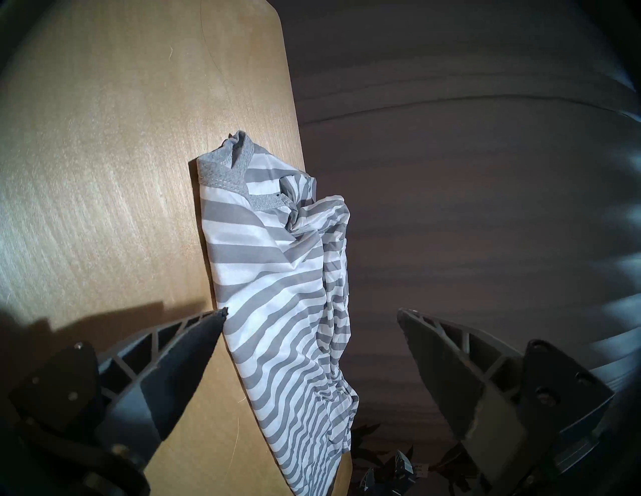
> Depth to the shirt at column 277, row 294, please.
approx. 27.6 centimeters
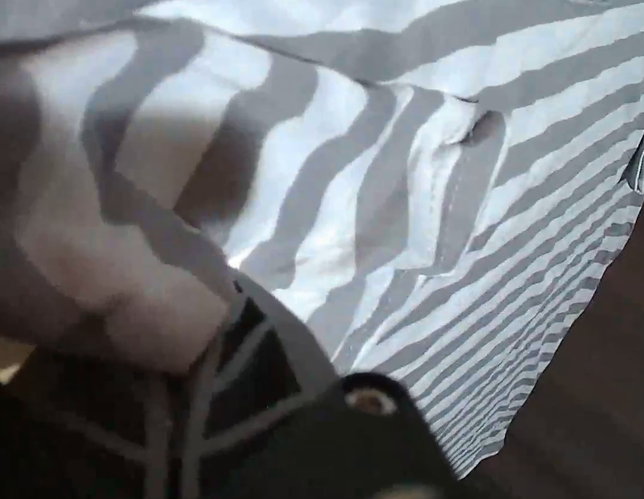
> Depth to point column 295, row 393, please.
approx. 8.6 centimeters
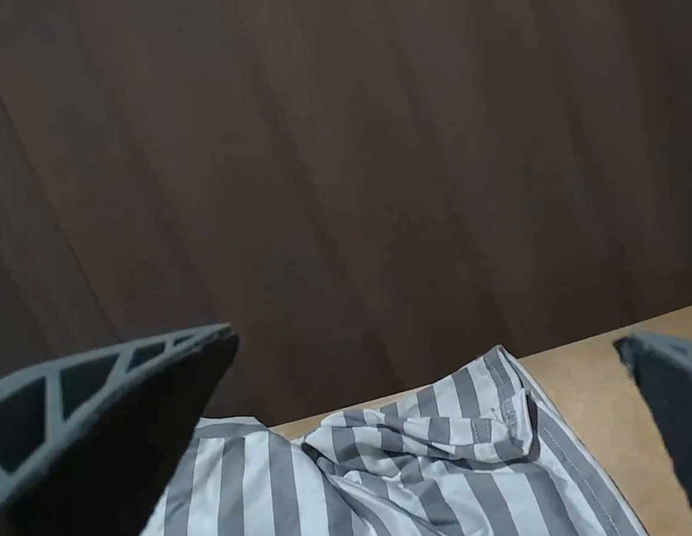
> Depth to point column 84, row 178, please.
approx. 105.0 centimeters
